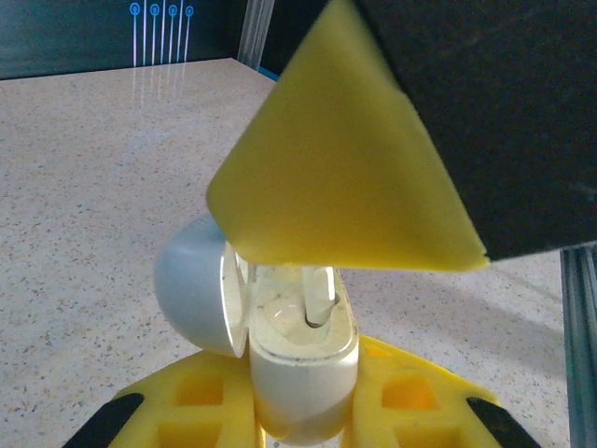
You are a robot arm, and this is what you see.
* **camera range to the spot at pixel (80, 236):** 11.9 in.
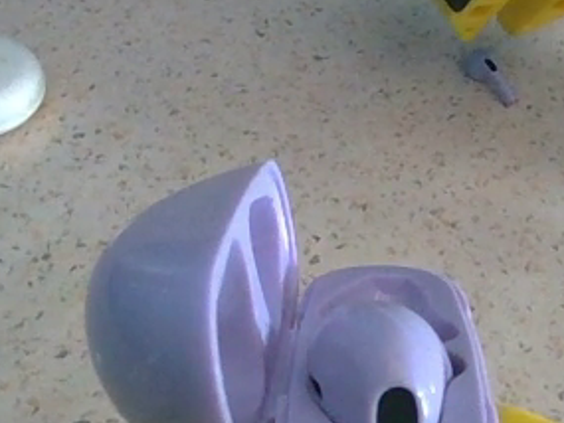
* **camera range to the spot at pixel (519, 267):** 11.5 in.
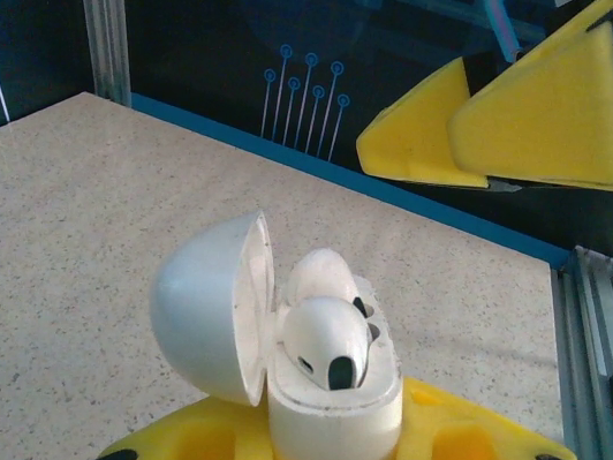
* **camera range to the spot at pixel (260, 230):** 3.4 in.
